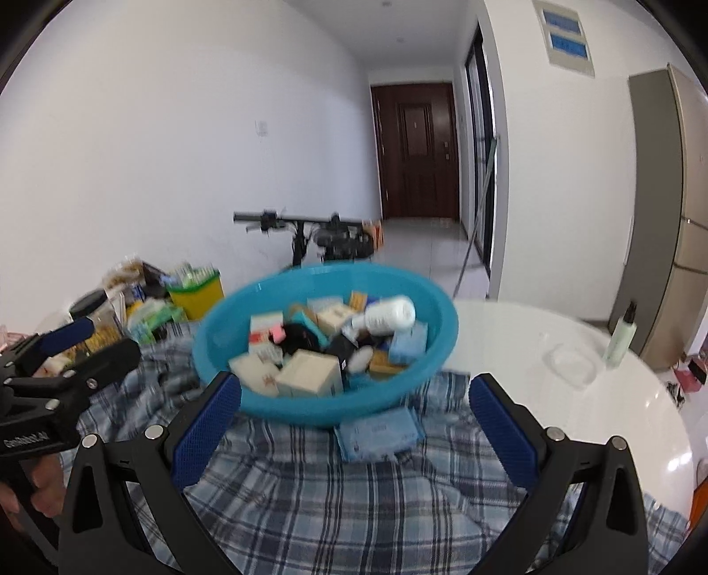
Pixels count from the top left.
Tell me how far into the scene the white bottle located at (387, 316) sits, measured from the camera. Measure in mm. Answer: Close to 317 millimetres.
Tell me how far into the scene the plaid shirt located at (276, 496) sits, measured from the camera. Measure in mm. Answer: Close to 216 millimetres.
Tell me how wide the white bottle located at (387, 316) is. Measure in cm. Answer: Looks like 4.3 centimetres.
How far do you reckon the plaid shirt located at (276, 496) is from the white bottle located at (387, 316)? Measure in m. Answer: ~0.239 metres
